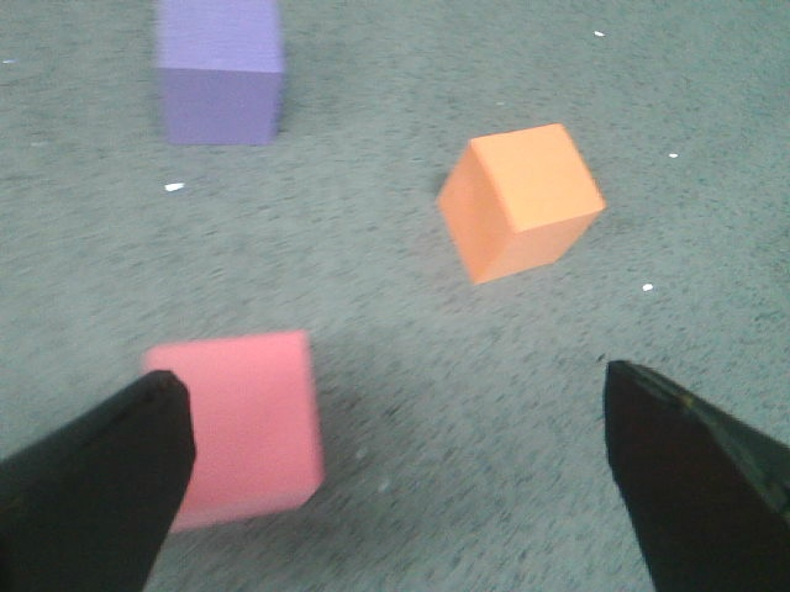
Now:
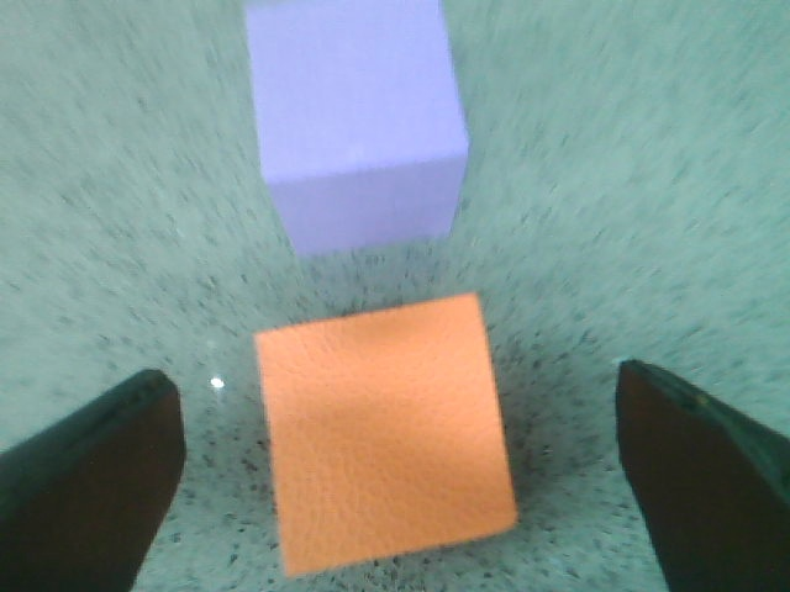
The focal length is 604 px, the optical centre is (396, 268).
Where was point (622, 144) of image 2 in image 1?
[385, 109]
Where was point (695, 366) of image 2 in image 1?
[412, 229]
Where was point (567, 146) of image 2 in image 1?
[352, 105]
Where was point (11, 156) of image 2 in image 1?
out of view
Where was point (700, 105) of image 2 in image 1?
[432, 96]
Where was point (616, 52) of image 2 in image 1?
[387, 59]
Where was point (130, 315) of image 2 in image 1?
[41, 159]
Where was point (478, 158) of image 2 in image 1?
[295, 103]
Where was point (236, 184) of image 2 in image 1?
[127, 93]
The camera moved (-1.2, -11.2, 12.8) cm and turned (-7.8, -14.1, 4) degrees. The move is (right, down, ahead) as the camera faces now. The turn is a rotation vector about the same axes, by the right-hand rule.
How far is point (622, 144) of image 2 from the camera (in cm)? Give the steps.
In image 1: (385, 109)
Lens distortion: small
With the camera's turn undone = (385, 109) rotated by (7.8, 14.1, -4) degrees = (524, 8)
Parallax in y = 8 - 144 = -136 px
Pixels from centre = 8 - 268 = -260 px
Depth = (focal length · move down - pixels from centre · move ahead) / parallax = (604 · (-11.2) - (-260) · 12.8) / (-136) = (-6764.8 - (-3328)) / (-136) = -3436.8 / (-136) = 25.3 cm
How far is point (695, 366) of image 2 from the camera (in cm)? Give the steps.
In image 1: (412, 229)
Lens distortion: small
With the camera's turn undone = (412, 229) rotated by (7.8, 14.1, -4) degrees = (561, 135)
Parallax in y = 135 - 366 = -231 px
Pixels from centre = 135 - 268 = -133 px
Depth = (focal length · move down - pixels from centre · move ahead) / parallax = (604 · (-11.2) - (-133) · 12.8) / (-231) = (-6764.8 - (-1702.4)) / (-231) = -5062.4 / (-231) = 21.9 cm
